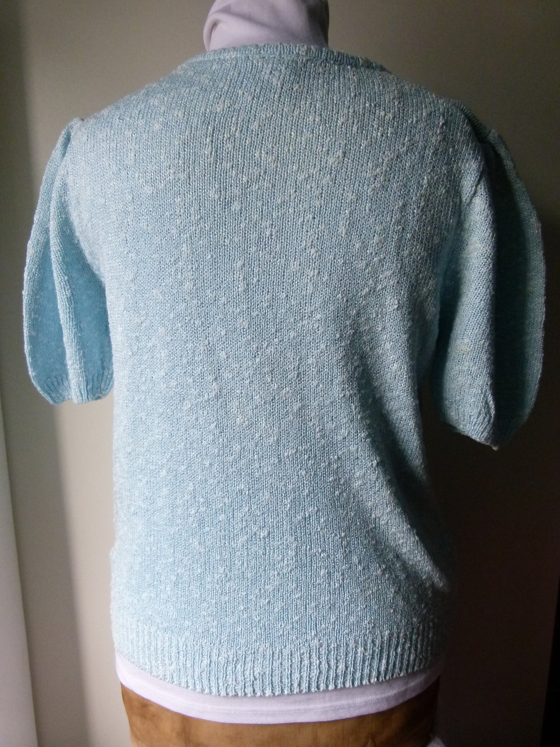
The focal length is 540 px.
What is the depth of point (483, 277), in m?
0.49
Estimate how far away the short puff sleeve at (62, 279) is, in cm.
57.3
